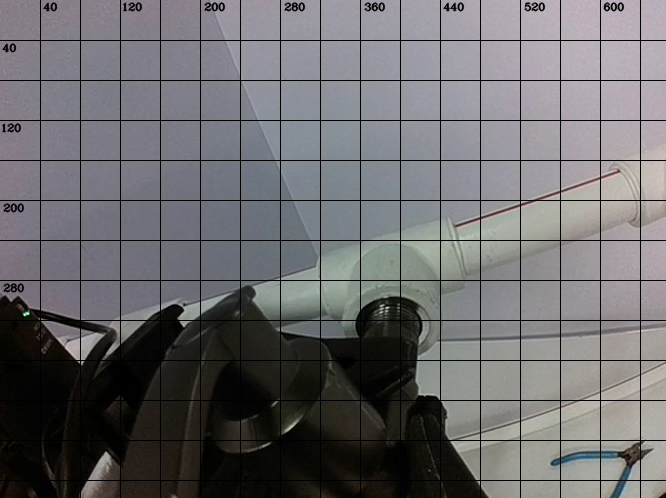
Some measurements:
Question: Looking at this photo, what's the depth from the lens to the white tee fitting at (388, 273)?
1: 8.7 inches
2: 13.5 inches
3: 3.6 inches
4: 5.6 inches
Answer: 4

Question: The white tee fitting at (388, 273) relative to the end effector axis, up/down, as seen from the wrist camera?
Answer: up: 0.5 inches

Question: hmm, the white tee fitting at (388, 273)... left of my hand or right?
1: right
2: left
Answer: 1

